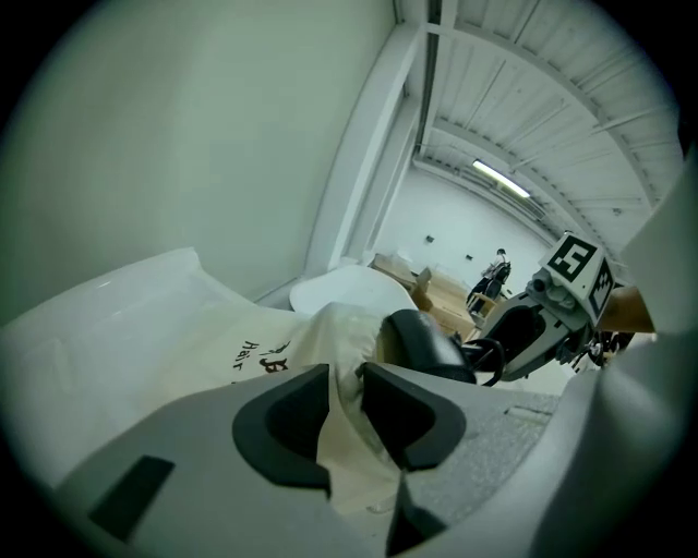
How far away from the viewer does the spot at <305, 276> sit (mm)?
1179 millimeters
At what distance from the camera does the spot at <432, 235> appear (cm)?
377.9 centimeters
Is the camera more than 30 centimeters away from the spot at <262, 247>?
Yep
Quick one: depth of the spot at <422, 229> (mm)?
3788 millimeters
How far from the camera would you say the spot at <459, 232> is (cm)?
357.7 centimeters
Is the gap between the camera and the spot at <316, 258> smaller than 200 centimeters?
Yep
